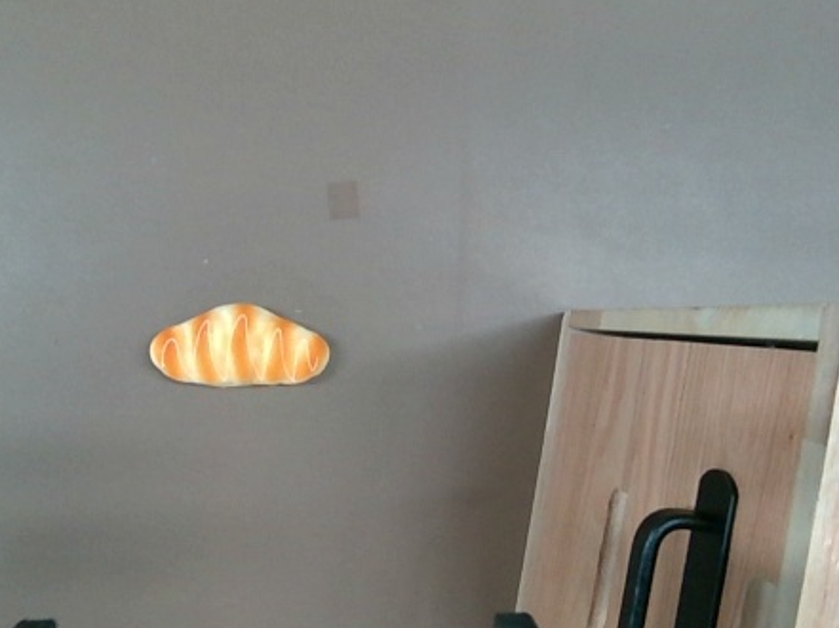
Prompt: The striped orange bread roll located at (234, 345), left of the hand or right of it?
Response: left

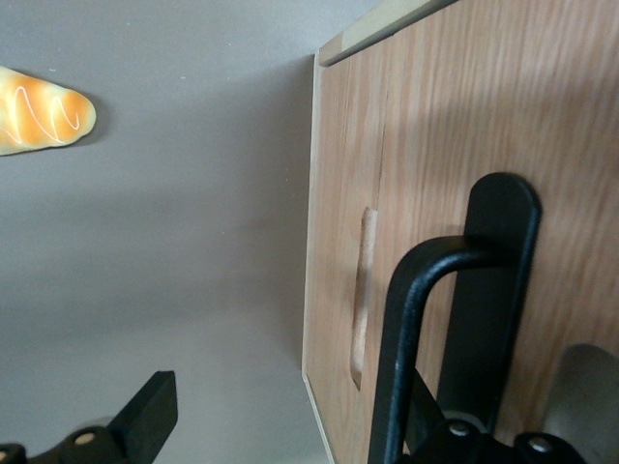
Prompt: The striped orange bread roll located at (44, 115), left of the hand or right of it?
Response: left

